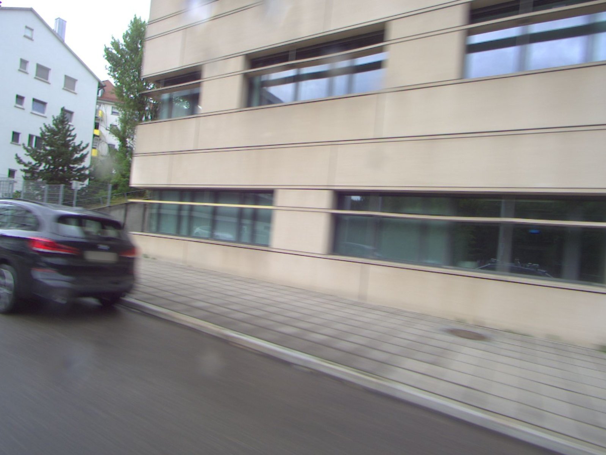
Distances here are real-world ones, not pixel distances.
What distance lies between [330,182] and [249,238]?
11.7 feet

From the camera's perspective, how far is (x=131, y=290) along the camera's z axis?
5.88 meters

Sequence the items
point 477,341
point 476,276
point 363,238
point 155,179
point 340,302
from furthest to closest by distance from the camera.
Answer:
1. point 155,179
2. point 363,238
3. point 340,302
4. point 476,276
5. point 477,341

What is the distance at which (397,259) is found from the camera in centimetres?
974

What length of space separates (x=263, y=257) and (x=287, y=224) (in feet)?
4.11

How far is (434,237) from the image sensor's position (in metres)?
9.36

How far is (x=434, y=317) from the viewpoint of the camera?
8630mm

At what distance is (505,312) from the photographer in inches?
313

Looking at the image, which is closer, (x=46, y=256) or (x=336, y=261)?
(x=46, y=256)

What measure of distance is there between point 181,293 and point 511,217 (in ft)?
24.9

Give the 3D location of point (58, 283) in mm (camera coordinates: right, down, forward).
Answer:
(-3355, 741, 4973)

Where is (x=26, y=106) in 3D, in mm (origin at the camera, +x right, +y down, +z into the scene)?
(-21857, -9182, 28882)

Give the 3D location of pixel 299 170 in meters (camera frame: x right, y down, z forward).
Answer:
(-0.12, -1.56, 10.76)

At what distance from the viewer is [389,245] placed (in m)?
9.92

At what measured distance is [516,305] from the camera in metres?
7.87

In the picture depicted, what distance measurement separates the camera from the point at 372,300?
9379mm

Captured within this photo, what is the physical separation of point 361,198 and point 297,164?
2043 millimetres

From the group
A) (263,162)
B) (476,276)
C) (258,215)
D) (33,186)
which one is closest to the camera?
(476,276)

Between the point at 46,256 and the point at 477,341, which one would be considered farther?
the point at 477,341

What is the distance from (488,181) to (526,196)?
788mm

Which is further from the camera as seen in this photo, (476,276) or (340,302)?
(340,302)

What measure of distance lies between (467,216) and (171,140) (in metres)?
10.3

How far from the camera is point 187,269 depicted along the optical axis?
496 inches
